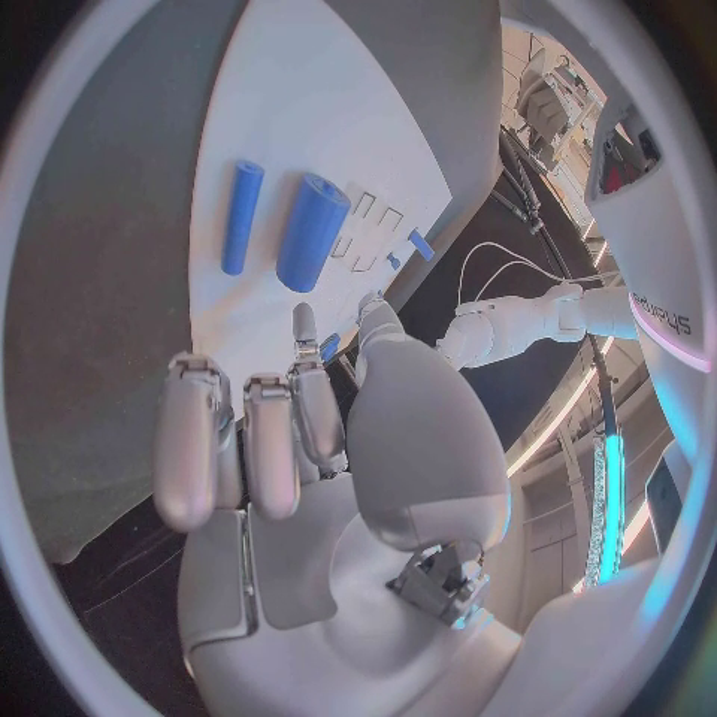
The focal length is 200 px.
Q: Out of pixel (513, 259) and the cylinders at (309, 232), which one is the farther away?
A: pixel (513, 259)
Q: How much more distant than pixel (308, 168) is pixel (371, 286) (m)?
A: about 0.231 meters
Q: Please report the distance between the lens and pixel (324, 154). Report lengths in m.
A: about 0.102 meters
Q: How far does pixel (284, 239) lie from the point of view of this shot (m)?
A: about 0.121 meters
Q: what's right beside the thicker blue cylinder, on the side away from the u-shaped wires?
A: a thinner blue cylinder
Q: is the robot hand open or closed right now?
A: open, not gripping anything
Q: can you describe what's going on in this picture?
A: a grey robot hand with several fingers is reaching toward a white surface that has blue cylinders, some small blue pieces and a few thin u-shaped wires on it. another white robot arm and part of a white robot body are on the right, with a room and bright light strips in the background.
